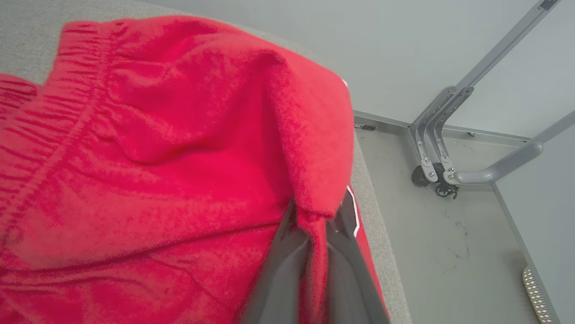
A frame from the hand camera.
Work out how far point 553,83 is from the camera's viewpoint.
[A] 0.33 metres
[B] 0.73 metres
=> B
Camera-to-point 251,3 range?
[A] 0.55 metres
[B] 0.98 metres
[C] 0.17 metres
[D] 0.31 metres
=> A
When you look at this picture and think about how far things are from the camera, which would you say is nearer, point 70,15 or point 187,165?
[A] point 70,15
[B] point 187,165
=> B
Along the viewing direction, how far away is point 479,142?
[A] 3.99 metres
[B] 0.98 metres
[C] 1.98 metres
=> B
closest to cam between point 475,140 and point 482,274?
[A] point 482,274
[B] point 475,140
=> A
